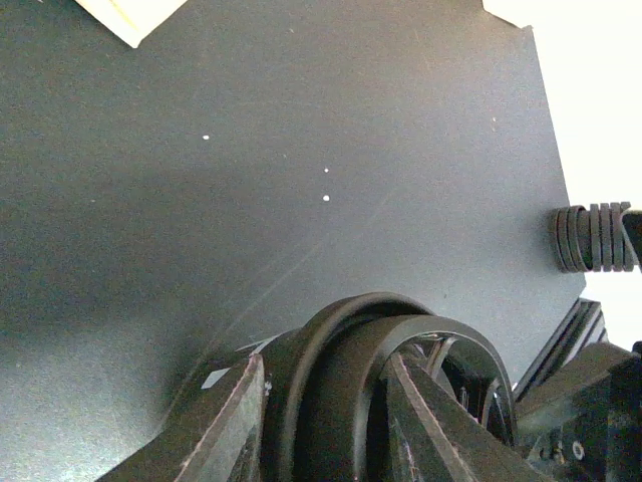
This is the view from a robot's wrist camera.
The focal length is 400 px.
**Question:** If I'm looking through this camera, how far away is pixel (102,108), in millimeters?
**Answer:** About 156 mm

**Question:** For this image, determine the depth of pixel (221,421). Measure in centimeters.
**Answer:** About 6.3 cm

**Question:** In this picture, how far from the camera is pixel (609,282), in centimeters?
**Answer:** About 62.0 cm

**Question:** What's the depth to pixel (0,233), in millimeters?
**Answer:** About 130 mm

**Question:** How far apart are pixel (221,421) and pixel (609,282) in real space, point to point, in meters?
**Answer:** About 0.731 m

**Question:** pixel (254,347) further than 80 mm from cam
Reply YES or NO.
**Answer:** YES

